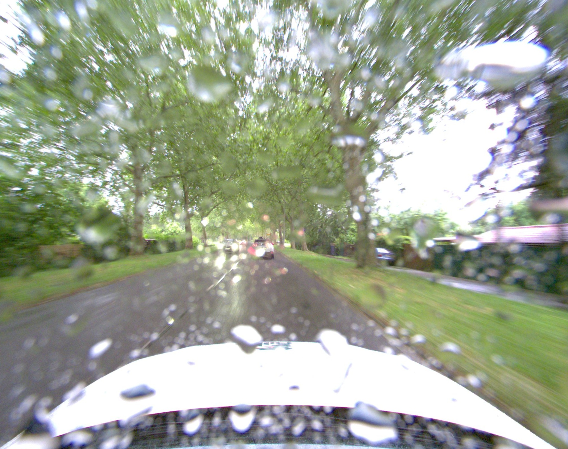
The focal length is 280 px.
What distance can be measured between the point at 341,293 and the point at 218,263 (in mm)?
10489

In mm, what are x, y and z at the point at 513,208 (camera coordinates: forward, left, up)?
(44375, -34261, 2270)

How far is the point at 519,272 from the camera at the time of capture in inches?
485

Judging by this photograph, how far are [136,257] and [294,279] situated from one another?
12.9 metres

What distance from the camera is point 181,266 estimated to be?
1451cm

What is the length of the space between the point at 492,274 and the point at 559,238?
9.16 ft

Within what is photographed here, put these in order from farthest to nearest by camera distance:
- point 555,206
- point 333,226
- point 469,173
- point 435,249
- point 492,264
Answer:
point 333,226
point 435,249
point 469,173
point 492,264
point 555,206

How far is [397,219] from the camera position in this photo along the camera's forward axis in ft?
92.6

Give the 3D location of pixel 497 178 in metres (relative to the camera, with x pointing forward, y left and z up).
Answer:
(12.99, -9.32, 1.99)

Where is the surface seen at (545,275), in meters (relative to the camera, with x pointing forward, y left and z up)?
(11.23, -9.92, -1.94)

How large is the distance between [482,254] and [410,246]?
708 centimetres

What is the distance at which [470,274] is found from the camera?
15069 mm

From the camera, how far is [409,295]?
22.7 feet

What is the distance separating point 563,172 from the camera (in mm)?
7957

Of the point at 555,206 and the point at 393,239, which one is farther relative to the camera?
the point at 393,239

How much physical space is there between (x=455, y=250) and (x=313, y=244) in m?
39.1

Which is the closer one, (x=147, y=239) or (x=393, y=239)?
(x=393, y=239)

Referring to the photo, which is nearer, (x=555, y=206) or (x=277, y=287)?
(x=277, y=287)

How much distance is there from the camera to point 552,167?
26.4 ft

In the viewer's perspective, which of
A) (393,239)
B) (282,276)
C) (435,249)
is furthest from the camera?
(393,239)

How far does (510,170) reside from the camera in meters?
15.0

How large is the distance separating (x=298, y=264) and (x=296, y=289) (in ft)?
26.7

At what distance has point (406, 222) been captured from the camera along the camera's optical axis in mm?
27688
